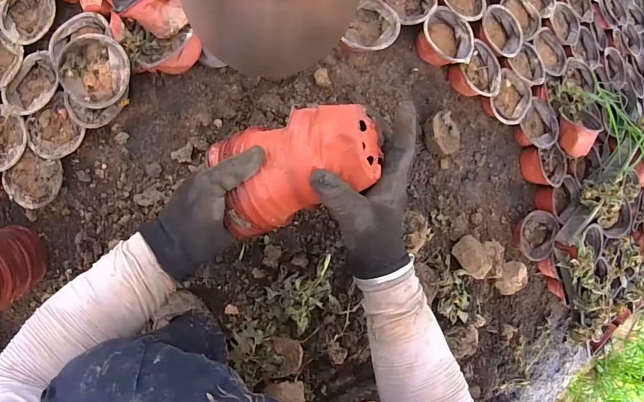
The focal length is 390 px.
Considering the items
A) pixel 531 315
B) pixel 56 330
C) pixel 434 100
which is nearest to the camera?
pixel 56 330

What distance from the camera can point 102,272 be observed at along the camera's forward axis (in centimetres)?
28.4

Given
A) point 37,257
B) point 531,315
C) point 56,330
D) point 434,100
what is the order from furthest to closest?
point 531,315, point 434,100, point 37,257, point 56,330

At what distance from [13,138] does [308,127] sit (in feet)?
1.501

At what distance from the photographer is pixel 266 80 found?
551 millimetres

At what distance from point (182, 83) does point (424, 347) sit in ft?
1.558

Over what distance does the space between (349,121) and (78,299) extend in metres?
0.274

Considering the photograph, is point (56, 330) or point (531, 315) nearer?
point (56, 330)

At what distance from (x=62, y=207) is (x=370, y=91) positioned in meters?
0.524

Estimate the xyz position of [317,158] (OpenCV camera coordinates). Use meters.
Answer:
(-0.004, -0.036, 0.321)

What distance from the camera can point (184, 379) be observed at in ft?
0.663

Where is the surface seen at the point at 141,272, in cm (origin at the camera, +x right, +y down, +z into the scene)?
(-15.2, 6.1, 29.4)

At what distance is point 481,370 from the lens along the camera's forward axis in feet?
2.114

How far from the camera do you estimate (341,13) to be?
0.532 m

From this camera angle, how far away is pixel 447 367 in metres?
0.337

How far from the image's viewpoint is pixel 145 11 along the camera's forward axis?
0.413m

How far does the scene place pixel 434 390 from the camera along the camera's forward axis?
0.330 m

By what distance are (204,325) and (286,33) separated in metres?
0.411

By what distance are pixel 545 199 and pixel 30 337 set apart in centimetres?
84.6

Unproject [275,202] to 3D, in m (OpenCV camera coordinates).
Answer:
(-0.042, 0.002, 0.348)

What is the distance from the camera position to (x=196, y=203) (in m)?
0.315

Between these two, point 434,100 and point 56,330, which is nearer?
point 56,330

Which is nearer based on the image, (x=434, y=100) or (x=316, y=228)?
(x=316, y=228)
